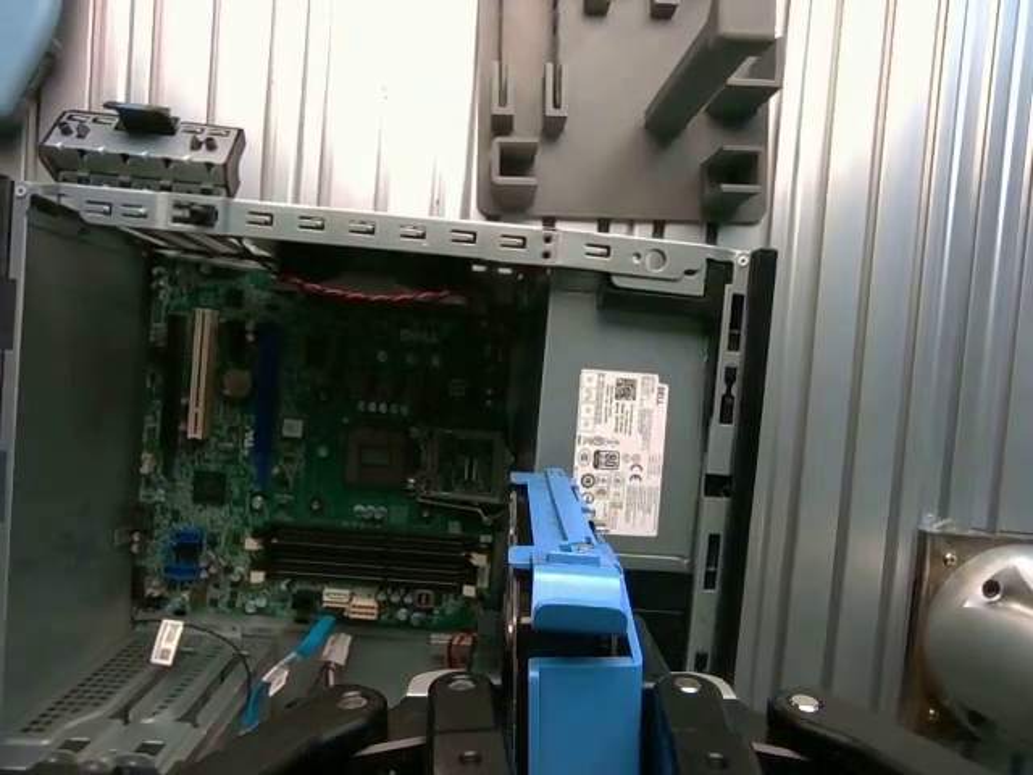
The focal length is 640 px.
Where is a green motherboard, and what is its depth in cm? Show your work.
Location: (325, 460)
Edges: (144, 434), (507, 458)
Apparent size = sqrt((507 - 144)**2 + (458 - 434)**2) = 364 px
Physical size ~ 24.3 cm
Depth = focal length * physical size / apparent size = 640 * 24.3 / 364 = 42.7 cm
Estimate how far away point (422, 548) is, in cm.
43.5
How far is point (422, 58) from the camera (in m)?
0.442
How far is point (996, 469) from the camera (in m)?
0.476
